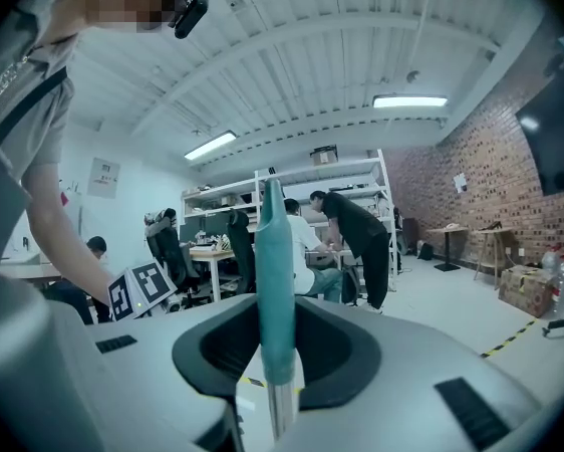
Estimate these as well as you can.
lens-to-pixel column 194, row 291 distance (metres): 1.65
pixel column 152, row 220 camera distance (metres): 1.28
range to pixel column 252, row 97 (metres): 1.82
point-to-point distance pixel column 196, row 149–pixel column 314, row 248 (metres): 2.57
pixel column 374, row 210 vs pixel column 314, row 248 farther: pixel column 374, row 210
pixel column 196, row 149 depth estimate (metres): 2.28
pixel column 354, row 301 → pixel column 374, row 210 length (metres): 1.42
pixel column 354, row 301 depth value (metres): 1.68
